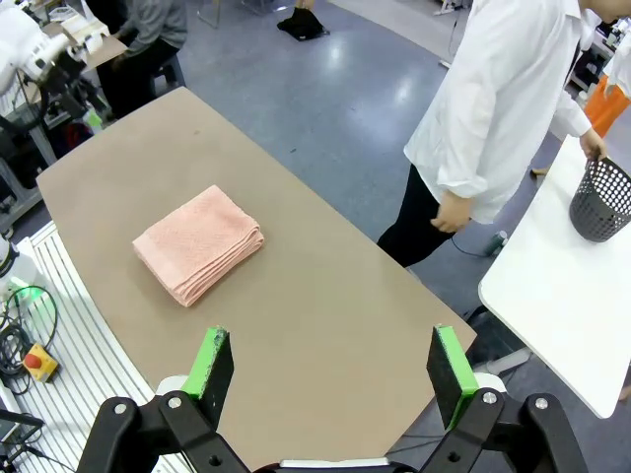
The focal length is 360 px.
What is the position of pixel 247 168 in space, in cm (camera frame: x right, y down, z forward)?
(-18.7, -20.4, 93.8)

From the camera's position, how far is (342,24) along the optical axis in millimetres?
3205

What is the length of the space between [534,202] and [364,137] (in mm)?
1483

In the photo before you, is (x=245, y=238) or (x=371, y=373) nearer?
(x=371, y=373)

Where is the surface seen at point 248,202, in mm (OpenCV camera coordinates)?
(-172, -103, 882)

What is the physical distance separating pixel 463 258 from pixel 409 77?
1.75 m

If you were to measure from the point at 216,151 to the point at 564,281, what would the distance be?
1085 mm

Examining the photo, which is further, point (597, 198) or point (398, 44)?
point (398, 44)

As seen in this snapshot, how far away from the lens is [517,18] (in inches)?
20.13

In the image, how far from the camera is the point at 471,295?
1.83 metres

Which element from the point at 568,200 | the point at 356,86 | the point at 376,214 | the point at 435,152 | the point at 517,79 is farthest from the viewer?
the point at 356,86

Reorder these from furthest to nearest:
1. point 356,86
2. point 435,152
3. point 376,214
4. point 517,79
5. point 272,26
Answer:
1. point 272,26
2. point 356,86
3. point 376,214
4. point 435,152
5. point 517,79

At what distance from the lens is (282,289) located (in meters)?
0.78

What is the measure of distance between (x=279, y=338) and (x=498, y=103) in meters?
0.69

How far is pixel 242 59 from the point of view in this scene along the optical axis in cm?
268.7

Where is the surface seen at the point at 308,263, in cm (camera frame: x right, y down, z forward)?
(-2.1, 4.6, 81.4)

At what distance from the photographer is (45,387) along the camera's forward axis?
2.288 feet

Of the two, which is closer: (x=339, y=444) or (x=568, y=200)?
(x=339, y=444)

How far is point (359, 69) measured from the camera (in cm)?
275.9

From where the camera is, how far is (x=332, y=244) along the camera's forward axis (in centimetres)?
84.6

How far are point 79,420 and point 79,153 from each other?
0.78 metres

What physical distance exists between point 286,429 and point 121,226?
0.62m

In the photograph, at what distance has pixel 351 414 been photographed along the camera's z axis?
0.66 meters
